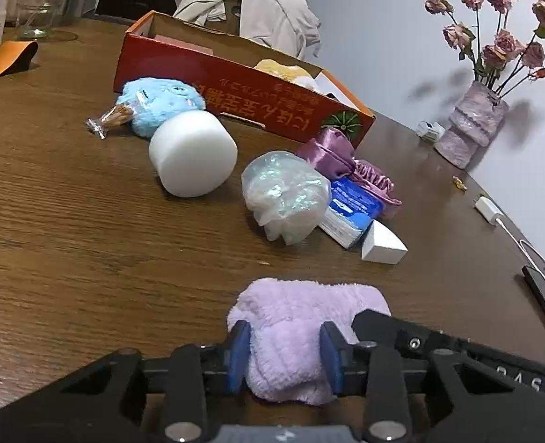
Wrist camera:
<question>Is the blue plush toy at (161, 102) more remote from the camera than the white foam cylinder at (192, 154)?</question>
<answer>Yes.</answer>
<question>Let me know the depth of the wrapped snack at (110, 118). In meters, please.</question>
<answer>0.272 meters.</answer>
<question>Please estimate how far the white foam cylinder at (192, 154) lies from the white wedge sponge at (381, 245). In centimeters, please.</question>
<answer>17.2 centimeters.</answer>
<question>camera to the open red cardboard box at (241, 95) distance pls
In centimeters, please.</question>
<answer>38.6 centimeters.</answer>
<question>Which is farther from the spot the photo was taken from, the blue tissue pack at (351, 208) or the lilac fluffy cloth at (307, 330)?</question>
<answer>The blue tissue pack.</answer>
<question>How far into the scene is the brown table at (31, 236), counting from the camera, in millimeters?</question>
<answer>170 millimeters.</answer>
